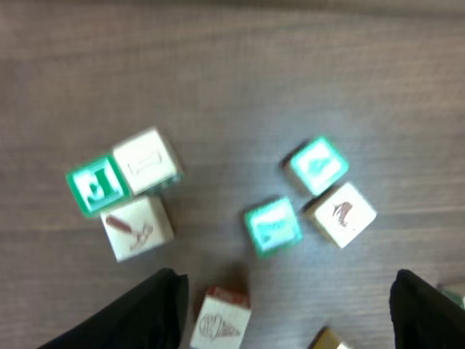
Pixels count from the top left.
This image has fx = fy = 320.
Up or down in the image: which way must the green-faced cube at (272, 226) move to reach the hammer-print cube at (145, 158)?
Up
In the camera image, which side of the gripper is the small pale cube at (137, 224) on: left or right?
Left
Which sideways direction should the gripper take to stay clear of the hammer-print cube at (145, 158)?
Right
On the image's horizontal axis, does the green-faced cube at (272, 226) fall left or right of the hammer-print cube at (145, 158)?
Right
From the hammer-print cube at (145, 158), which vertical direction in the image leads to the small pale cube at (137, 224)? Say up or down.
Down
